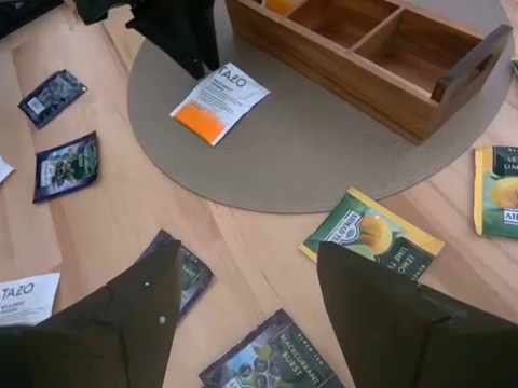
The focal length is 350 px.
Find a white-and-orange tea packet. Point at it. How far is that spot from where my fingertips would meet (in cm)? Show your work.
Where the fingertips would meet: at (256, 256), depth ≈ 10.9 cm
White-and-orange tea packet: at (226, 95), depth ≈ 35.4 cm
Forward = object depth - fingertip depth = 35.4 - 10.9 = 24.5 cm
Right of the fingertips ≈ -0.7 cm
Down from the fingertips ≈ -12.1 cm
Straight-line distance = sqrt(forward^2 + right^2 + down^2) = sqrt(24.5^2 + (-0.7)^2 + (-12.1)^2) = 27.3 cm
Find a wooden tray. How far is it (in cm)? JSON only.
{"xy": [400, 60], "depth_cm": 31.3}
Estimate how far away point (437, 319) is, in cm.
6.0
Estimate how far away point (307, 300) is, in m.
0.253
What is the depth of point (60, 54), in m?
0.471
